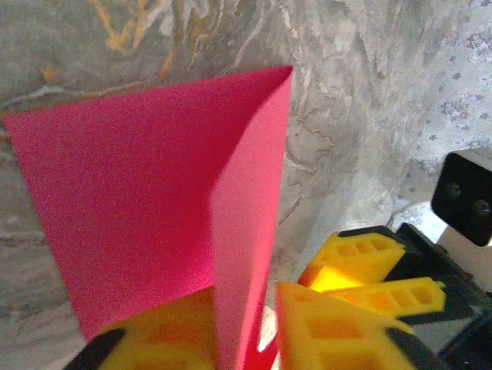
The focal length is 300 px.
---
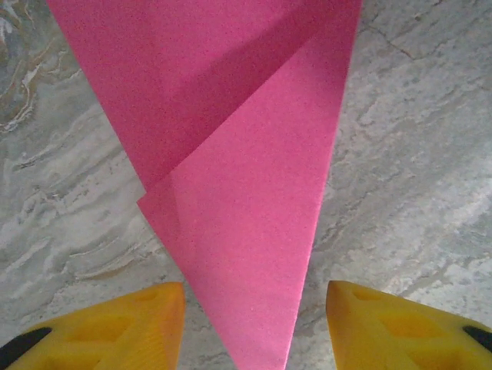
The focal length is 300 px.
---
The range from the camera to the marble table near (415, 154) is 4.0 in.
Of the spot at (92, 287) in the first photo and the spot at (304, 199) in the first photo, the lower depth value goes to the spot at (92, 287) in the first photo.
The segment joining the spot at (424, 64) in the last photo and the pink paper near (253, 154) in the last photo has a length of 2.5 in.
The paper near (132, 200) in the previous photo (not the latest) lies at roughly 3.0 in from the camera.
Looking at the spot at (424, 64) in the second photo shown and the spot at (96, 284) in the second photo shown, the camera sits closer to the spot at (424, 64) in the second photo shown.
